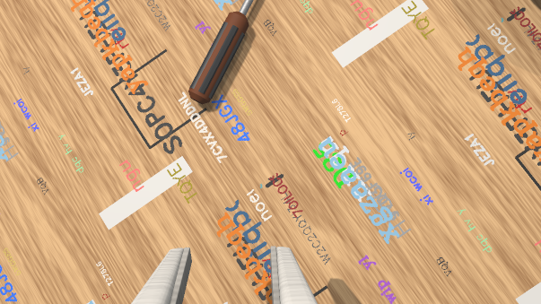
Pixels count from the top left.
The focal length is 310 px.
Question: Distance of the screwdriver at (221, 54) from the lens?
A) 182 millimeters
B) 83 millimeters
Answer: A

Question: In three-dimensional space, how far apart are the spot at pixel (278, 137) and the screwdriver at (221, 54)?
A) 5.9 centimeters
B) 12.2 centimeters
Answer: A

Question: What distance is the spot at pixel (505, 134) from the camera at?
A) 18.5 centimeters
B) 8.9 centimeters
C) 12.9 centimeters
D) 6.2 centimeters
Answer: A

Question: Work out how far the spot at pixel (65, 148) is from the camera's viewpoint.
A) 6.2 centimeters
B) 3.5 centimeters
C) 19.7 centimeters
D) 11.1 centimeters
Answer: C

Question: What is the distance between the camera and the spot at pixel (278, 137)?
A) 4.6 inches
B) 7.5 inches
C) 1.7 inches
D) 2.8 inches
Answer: B

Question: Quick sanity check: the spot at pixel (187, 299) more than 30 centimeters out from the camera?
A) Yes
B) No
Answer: B

